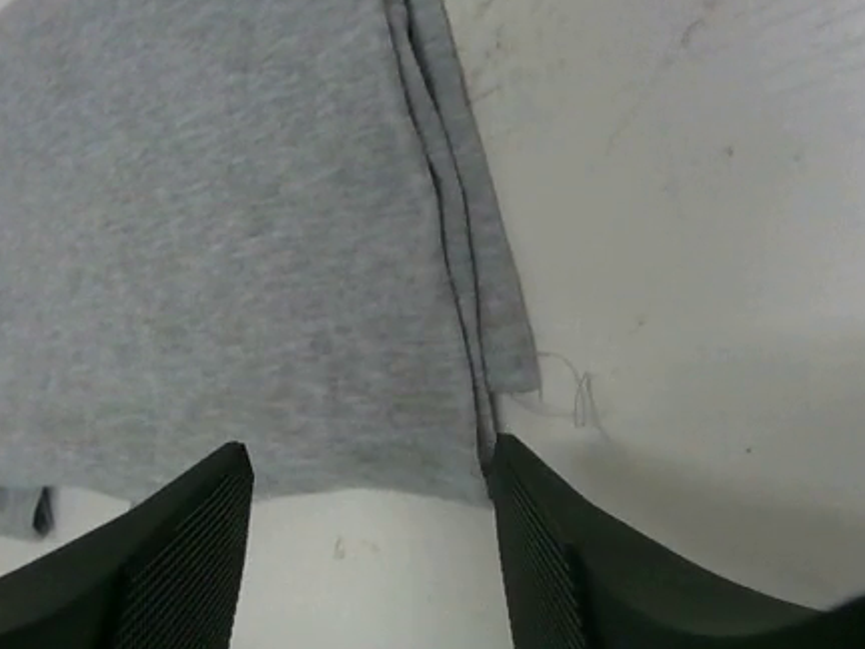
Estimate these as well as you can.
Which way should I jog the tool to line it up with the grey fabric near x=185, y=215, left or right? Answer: I'd say left.
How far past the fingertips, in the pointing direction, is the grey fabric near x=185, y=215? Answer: 4.5 inches along the approach axis.
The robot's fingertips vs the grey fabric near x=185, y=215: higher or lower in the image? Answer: In the image, the robot's fingertips appear lower than the grey fabric near x=185, y=215.
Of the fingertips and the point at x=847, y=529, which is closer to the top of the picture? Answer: The fingertips are nearer the top of the picture than the point at x=847, y=529.
